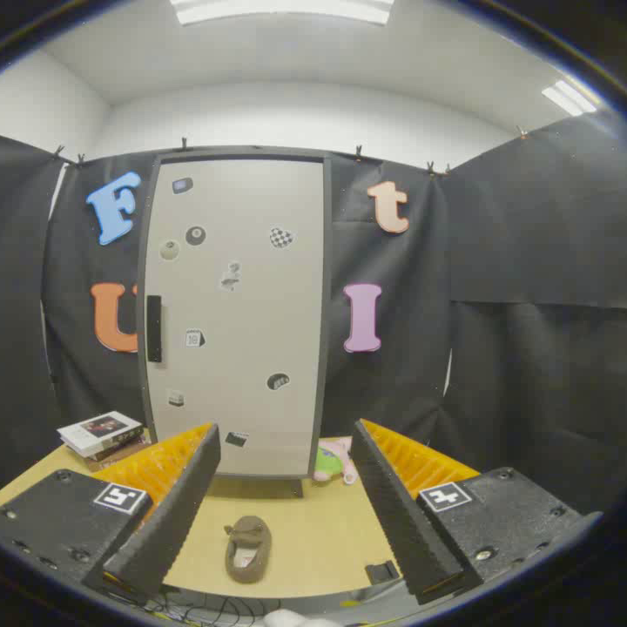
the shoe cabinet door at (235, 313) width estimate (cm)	37.3
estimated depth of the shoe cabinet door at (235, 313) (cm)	55.5
